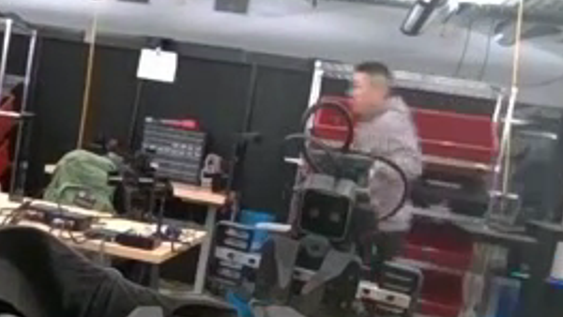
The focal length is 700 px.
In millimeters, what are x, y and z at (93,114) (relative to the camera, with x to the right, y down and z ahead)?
(-1294, -304, 4651)

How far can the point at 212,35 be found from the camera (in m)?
5.014

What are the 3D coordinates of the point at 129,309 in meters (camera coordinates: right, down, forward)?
(-0.107, 0.106, 0.471)

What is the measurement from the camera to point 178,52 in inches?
189.60

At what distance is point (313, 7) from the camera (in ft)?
16.693

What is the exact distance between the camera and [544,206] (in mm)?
4156

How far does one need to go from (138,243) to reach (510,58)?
3510mm

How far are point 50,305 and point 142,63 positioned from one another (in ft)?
14.536

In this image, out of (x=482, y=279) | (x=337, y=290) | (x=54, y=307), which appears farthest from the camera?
(x=482, y=279)

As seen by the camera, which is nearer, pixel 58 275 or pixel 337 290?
pixel 58 275

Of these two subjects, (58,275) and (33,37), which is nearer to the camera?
(58,275)

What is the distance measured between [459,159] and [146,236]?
2515 mm

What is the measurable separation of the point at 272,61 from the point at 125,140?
1.126m

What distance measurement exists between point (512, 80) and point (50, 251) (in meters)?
4.623

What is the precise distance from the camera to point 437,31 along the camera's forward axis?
501.0cm

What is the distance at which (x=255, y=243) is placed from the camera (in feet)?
2.075

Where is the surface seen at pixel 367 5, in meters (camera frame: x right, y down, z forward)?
(0.554, -1.042, 5.073)

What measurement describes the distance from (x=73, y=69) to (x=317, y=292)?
4426mm

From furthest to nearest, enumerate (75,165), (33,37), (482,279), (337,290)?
(33,37) → (482,279) → (75,165) → (337,290)

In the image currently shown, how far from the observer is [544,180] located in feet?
13.848

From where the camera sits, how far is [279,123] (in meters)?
4.681

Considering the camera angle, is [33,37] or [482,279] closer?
[482,279]

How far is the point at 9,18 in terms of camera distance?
15.327 feet
